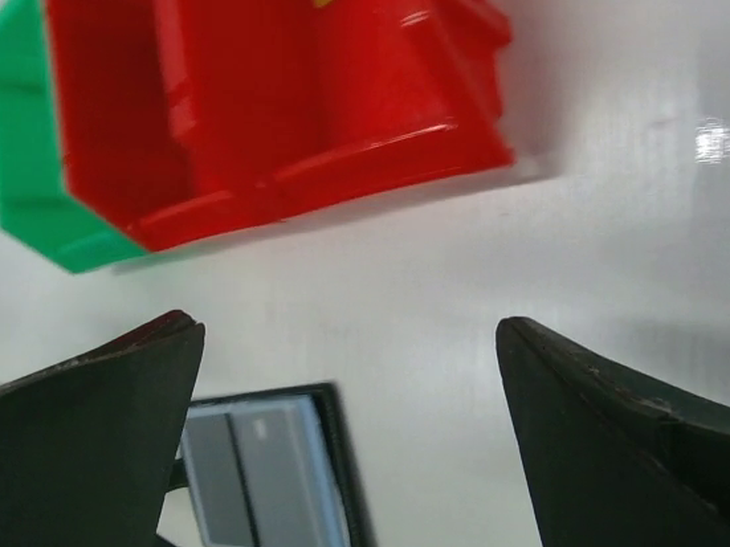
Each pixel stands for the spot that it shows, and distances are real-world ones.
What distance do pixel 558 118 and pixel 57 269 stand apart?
18.45 inches

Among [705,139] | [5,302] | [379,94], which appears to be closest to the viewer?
[705,139]

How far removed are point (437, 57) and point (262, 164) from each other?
0.114 meters

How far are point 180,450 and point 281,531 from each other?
11.3 centimetres

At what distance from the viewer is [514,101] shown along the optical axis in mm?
212

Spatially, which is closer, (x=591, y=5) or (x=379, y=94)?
(x=591, y=5)

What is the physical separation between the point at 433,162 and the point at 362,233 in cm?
7.4

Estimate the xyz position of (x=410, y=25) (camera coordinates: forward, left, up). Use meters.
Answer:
(0.154, -0.014, 0.075)

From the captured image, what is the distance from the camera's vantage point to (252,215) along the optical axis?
0.261 m

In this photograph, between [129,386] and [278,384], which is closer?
[129,386]

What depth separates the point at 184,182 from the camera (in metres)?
0.347

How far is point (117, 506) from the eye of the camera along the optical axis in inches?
3.77

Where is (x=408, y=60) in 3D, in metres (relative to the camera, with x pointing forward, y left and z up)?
(0.237, -0.020, 0.099)

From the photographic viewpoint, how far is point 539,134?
207 millimetres

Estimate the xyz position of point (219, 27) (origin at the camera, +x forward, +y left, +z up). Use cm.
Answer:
(22.6, 6.5, 11.0)

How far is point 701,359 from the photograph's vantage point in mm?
180

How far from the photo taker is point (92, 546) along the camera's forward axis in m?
0.088

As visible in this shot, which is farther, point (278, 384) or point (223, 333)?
point (223, 333)

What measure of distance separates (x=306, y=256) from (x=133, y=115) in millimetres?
149

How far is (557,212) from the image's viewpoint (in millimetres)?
205

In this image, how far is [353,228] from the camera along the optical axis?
26.8 centimetres

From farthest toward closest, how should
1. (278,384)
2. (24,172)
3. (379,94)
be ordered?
1. (24,172)
2. (278,384)
3. (379,94)

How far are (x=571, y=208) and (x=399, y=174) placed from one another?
0.226ft
